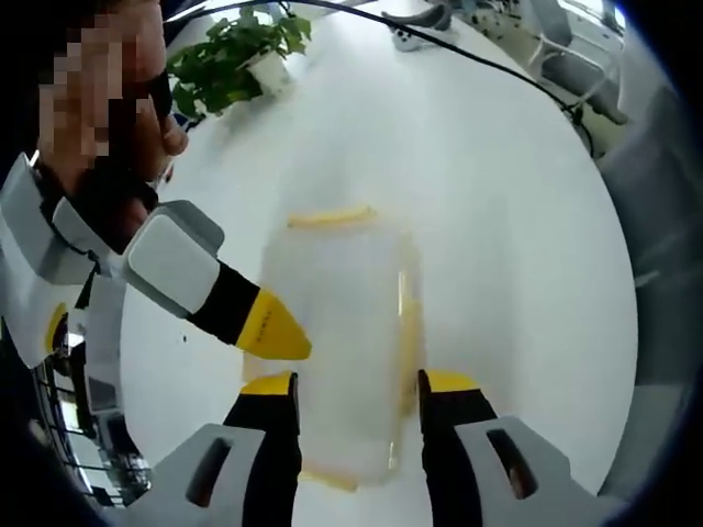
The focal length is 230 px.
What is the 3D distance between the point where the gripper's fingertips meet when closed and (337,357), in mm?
78

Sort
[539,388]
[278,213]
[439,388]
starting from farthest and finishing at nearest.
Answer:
1. [278,213]
2. [539,388]
3. [439,388]

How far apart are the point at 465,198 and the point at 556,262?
0.106 metres

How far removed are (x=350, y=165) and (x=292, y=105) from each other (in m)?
0.262

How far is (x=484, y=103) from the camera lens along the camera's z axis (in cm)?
22.0

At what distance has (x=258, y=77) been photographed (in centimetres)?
35.5

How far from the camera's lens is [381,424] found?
0.162 meters

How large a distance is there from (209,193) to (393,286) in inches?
16.07

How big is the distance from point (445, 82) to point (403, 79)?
0.234 ft

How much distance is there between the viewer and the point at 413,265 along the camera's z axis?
0.197 metres

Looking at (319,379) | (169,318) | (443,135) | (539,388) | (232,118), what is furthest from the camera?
(232,118)

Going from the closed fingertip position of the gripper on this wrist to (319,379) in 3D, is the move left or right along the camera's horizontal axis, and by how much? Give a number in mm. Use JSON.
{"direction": "left", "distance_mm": 33}

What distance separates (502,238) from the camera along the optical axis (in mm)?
174

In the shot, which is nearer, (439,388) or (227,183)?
(439,388)

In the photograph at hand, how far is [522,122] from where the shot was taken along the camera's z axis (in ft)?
0.636

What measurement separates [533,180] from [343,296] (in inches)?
8.82

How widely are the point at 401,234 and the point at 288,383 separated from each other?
16.0cm

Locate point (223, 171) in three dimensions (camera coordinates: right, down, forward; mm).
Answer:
(-270, -186, 388)

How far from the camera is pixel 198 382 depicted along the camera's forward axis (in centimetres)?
24.9

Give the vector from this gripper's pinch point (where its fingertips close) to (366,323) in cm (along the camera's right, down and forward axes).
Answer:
(1.0, 0.0, 7.1)

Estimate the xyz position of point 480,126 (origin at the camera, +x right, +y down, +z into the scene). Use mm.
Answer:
(146, -163, 213)

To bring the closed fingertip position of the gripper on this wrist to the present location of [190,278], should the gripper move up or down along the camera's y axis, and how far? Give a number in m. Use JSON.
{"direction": "up", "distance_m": 0.046}

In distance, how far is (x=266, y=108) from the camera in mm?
425

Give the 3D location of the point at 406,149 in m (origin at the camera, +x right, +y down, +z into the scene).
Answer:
(0.056, -0.129, 0.237)

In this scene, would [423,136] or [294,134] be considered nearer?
[423,136]

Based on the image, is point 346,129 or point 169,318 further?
point 169,318

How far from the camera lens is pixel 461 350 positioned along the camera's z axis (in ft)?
0.527
